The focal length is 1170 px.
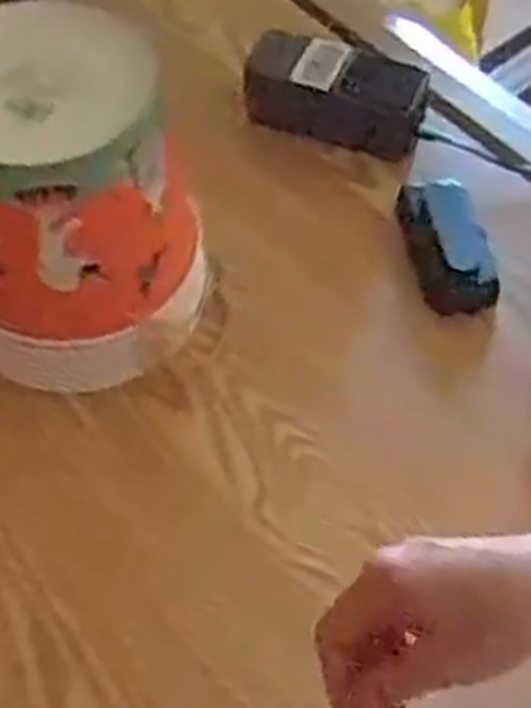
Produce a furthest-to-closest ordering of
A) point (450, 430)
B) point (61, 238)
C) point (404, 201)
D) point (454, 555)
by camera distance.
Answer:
point (404, 201) > point (450, 430) > point (61, 238) > point (454, 555)

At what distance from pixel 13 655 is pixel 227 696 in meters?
0.121

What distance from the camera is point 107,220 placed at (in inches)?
26.45

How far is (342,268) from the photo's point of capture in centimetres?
80.3

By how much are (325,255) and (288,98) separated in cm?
13.0

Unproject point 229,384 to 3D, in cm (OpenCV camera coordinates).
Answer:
(-2.3, 1.9, 74.5)

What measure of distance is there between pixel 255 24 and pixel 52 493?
1.476 ft

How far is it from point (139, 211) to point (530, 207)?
0.972ft

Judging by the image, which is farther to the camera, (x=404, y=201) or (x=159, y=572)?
(x=404, y=201)

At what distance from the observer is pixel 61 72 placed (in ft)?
2.213

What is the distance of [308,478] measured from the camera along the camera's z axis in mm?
710

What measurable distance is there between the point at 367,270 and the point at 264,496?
0.634ft

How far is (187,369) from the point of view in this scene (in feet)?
2.454

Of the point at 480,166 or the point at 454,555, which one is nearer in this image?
the point at 454,555

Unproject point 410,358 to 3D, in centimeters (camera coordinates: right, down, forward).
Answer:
(9.6, 0.3, 76.9)

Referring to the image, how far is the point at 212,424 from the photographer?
0.730 m

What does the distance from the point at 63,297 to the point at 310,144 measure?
0.259 m

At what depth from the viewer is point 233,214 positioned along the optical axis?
2.644 feet

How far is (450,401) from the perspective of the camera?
2.467ft

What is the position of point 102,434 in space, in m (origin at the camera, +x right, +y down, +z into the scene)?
(-0.101, 0.050, 0.731)

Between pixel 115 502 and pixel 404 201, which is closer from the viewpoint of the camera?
pixel 115 502

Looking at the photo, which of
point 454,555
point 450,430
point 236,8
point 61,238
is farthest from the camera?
point 236,8

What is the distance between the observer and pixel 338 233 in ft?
2.679
